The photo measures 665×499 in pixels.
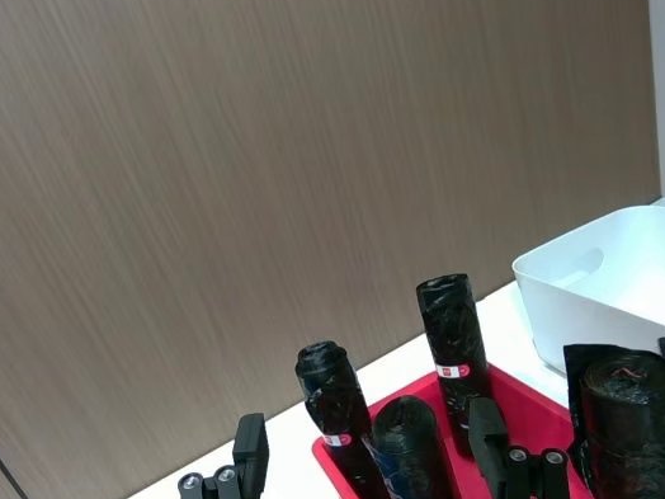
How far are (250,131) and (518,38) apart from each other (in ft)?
1.271

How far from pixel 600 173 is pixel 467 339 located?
1.668ft

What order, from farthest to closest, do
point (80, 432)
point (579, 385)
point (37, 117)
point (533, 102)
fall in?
point (533, 102) > point (80, 432) > point (37, 117) > point (579, 385)

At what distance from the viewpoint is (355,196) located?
1.962ft

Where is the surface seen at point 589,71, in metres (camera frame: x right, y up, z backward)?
(0.375, 0.259, -0.717)

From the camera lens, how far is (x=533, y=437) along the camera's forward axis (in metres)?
0.405

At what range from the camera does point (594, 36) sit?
0.709 metres

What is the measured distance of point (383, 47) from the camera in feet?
1.907

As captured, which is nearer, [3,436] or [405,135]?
[3,436]

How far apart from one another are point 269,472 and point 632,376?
380mm

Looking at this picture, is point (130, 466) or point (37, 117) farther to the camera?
point (130, 466)

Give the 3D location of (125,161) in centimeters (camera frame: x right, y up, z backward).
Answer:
(-19.9, 8.4, -48.7)

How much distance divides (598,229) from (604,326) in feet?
0.606

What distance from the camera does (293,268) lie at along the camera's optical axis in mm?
579

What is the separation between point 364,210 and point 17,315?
0.376 metres

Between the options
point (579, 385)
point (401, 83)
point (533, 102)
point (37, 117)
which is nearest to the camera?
point (579, 385)

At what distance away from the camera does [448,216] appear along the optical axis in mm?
661

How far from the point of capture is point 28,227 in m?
0.462

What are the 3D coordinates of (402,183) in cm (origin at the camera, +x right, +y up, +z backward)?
(8.8, 8.2, -62.3)

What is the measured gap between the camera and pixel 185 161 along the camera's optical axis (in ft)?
1.675

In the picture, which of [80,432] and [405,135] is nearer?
[80,432]

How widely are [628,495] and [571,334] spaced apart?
220mm

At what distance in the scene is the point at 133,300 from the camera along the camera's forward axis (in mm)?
510
